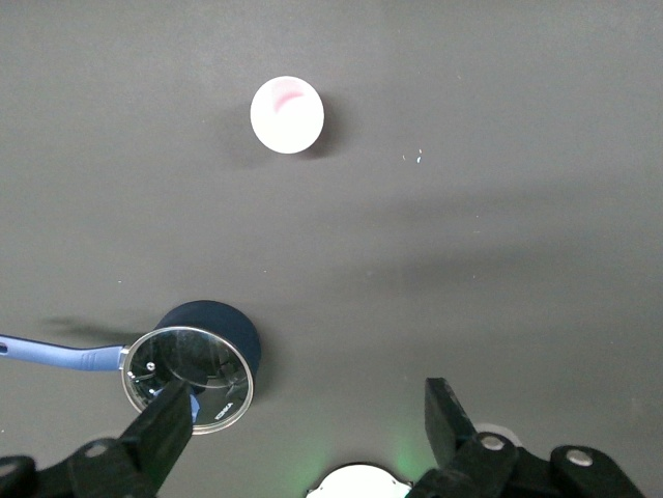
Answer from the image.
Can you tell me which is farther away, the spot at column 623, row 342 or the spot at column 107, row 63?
spot at column 623, row 342

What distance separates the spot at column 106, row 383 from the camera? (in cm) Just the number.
62.2

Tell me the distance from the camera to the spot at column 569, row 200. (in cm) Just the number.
52.3

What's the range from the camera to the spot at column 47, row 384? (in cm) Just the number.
62.5

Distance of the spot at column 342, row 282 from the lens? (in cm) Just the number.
56.5

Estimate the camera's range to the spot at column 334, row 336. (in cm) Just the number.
59.3

